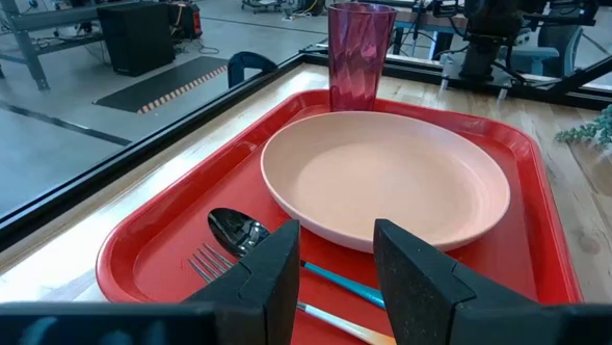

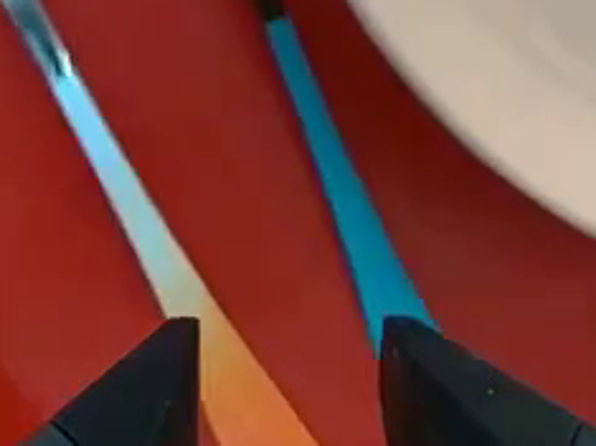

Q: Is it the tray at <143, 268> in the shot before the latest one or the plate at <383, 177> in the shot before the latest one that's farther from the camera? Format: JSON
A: {"estimate": "plate"}
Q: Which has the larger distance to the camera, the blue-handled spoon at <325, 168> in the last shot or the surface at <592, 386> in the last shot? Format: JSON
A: {"estimate": "surface at <592, 386> in the last shot"}
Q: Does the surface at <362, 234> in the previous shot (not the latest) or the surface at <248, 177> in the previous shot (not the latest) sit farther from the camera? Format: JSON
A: {"estimate": "surface at <248, 177> in the previous shot (not the latest)"}
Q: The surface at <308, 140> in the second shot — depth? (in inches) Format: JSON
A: {"estimate_in": 6.9}
